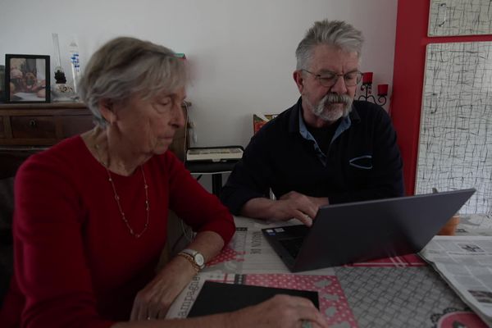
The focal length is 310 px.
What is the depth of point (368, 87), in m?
2.59
